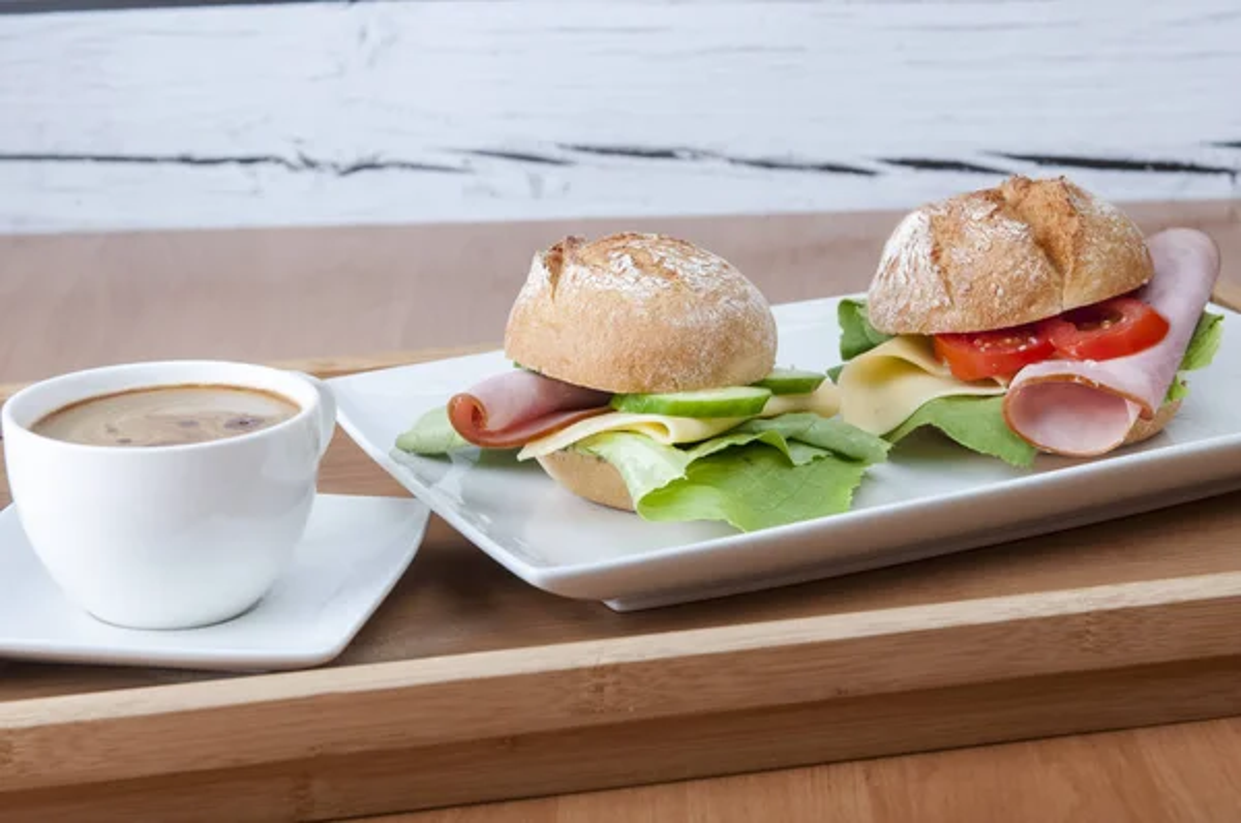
distance from camera to the crusty bread roll near column 1004, row 259?
a. 203.3 cm b. 56.6 cm c. 132.8 cm d. 86.7 cm
d
How far does the camera sit from the green lettuce near column 716, row 466?
a. 178.1 cm b. 118.2 cm c. 78.5 cm
c
distance camera the sandwich near column 654, row 391
a. 131.2 cm b. 80.0 cm
b
Work out how far the cucumber slice near column 698, row 402 is from the camera's viewpoint.
a. 78.7 cm b. 42.8 cm c. 144.7 cm
a
